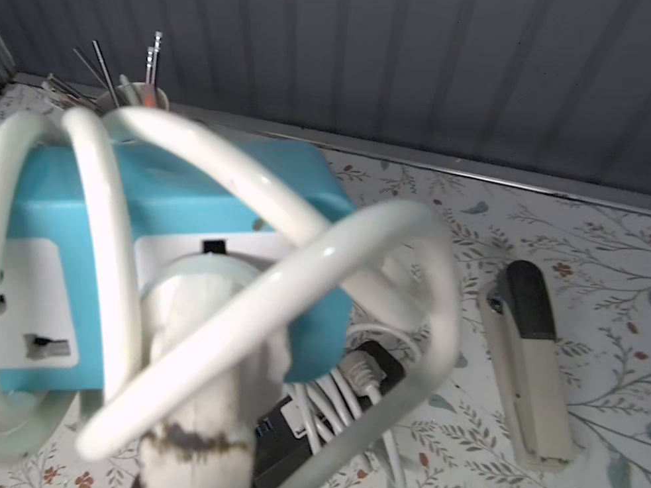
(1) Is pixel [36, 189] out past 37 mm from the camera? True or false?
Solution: true
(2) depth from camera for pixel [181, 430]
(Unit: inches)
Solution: 2.6 in
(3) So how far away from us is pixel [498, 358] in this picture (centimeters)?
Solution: 44.4 cm
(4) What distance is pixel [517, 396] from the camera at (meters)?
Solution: 0.420 m
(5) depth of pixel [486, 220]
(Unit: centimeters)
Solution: 52.9 cm
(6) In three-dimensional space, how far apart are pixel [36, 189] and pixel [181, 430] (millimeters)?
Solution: 50 mm
